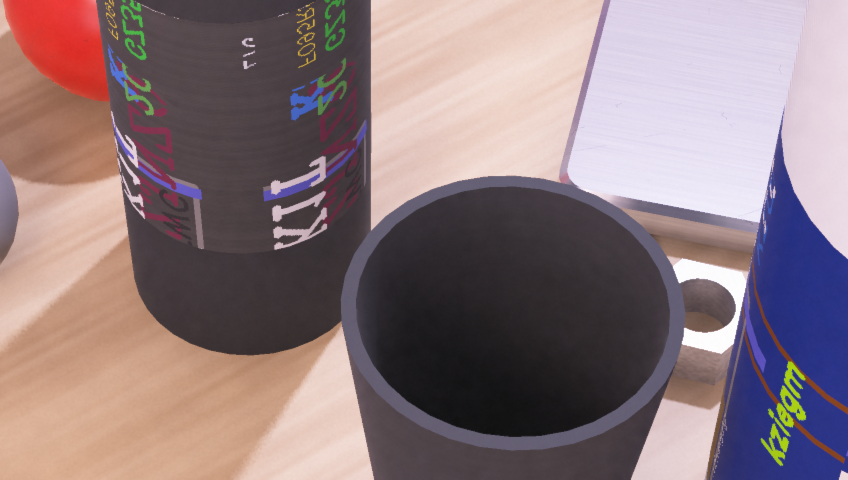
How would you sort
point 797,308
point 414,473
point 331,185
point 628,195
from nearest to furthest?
point 797,308
point 414,473
point 331,185
point 628,195

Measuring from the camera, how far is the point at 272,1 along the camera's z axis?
17.59 inches

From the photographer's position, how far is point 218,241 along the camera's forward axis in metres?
0.50

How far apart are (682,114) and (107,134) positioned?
152mm

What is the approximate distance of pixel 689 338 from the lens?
527 millimetres

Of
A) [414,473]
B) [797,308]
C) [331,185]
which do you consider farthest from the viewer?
[331,185]

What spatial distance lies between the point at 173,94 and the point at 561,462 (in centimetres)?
11.9

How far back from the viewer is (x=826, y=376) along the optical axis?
15.42 inches

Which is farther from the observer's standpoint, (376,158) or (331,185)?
(376,158)

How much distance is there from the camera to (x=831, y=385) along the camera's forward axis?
1.286ft

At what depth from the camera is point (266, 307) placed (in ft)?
1.72

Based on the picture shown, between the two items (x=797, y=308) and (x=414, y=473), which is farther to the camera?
(x=414, y=473)

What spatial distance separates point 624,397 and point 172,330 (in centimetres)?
12.7

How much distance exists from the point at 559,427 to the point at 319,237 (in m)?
0.07

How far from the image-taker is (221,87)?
18.26 inches

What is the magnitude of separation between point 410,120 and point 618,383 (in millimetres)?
140

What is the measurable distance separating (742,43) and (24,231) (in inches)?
7.73

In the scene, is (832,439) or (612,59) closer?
(832,439)

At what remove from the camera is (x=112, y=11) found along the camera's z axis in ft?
1.52

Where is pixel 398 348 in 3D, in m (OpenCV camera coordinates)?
(-0.005, 0.023, 0.471)

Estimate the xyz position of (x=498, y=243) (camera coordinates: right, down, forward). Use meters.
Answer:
(0.016, 0.001, 0.466)

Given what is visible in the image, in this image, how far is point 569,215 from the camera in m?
0.46

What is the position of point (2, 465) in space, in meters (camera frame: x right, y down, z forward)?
(-0.099, 0.053, 0.517)
